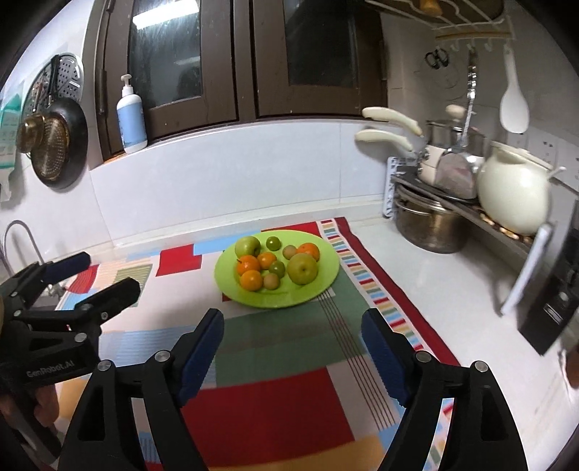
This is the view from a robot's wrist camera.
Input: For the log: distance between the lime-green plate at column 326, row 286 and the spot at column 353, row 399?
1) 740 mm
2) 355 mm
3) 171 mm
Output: 3
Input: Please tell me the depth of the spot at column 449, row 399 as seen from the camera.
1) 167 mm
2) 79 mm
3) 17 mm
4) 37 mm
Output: 1
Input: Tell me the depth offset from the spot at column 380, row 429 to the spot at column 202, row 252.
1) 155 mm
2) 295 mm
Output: 2
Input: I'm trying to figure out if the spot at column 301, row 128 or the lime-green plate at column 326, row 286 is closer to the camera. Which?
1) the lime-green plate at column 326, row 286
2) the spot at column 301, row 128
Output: 1
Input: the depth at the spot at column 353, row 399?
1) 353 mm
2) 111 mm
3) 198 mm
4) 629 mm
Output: 3
